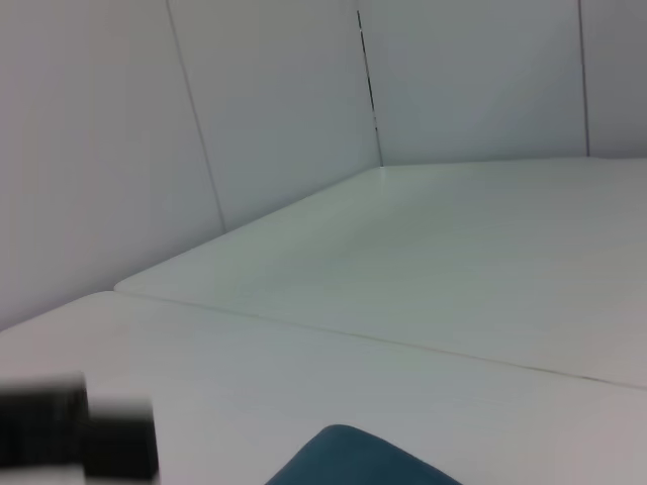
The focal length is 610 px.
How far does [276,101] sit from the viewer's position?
39.88 inches

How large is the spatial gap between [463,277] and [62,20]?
1.877 ft

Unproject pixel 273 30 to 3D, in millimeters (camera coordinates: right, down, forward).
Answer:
(-91, -346, 994)

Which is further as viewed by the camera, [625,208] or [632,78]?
[632,78]

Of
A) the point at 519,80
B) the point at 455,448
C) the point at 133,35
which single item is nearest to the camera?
the point at 455,448

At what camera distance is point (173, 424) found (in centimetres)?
43.4

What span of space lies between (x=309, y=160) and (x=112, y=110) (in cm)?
36.9

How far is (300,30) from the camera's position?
1037mm

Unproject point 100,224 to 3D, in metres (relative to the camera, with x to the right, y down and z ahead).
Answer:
(-0.305, -0.027, 0.821)

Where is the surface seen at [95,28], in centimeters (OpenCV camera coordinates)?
(-29.8, -27.5, 78.6)

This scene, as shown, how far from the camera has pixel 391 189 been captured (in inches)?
39.89

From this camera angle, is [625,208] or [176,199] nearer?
[625,208]

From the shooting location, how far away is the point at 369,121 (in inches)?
46.51

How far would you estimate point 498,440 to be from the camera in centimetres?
33.8

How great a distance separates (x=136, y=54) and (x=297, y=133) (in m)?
0.31

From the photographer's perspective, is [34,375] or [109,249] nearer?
[34,375]

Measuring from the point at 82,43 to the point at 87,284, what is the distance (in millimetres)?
308

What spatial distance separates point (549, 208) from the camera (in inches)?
28.88

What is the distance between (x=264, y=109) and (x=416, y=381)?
67.9 centimetres

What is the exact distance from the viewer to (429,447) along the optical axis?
0.34m

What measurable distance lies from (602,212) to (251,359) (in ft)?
1.40

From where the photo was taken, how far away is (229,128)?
95.2 cm

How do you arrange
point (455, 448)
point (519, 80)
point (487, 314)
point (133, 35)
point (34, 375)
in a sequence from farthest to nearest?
point (519, 80)
point (133, 35)
point (34, 375)
point (487, 314)
point (455, 448)
